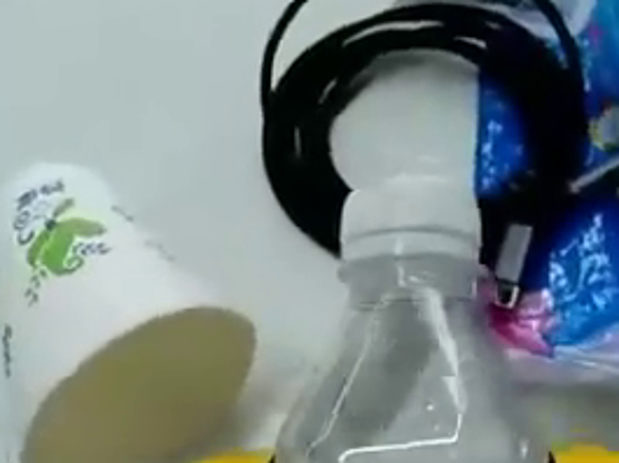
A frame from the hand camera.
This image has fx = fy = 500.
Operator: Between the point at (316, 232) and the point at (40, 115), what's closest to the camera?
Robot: It's the point at (316, 232).
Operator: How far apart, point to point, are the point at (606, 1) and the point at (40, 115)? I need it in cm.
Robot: roughly 25.7 centimetres
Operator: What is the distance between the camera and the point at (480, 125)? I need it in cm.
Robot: 16.1 centimetres, roughly.
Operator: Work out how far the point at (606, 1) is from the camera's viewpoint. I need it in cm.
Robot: 13.0 centimetres, roughly.
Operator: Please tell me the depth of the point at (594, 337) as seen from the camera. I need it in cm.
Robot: I'd estimate 11.1 centimetres.
